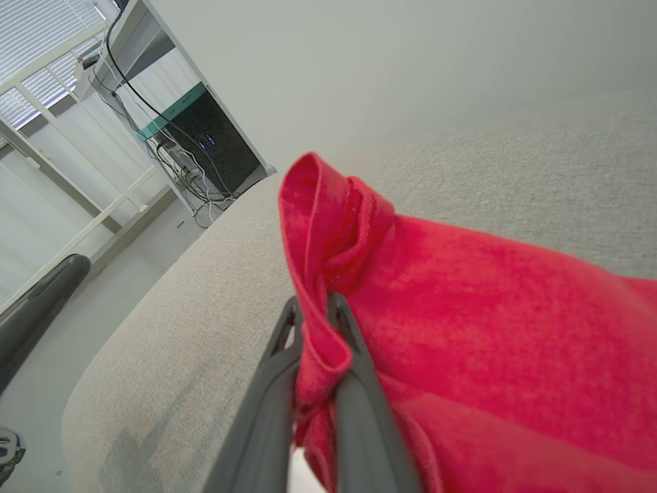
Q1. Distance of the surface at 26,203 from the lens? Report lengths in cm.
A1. About 202.3 centimetres from the camera.

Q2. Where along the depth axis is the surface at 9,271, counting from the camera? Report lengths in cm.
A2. Somewhere near 200.6 centimetres.

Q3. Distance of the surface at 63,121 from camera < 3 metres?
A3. Yep.

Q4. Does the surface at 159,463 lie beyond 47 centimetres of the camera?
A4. Nope.

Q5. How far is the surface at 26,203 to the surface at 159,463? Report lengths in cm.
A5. Close to 258.1 centimetres.

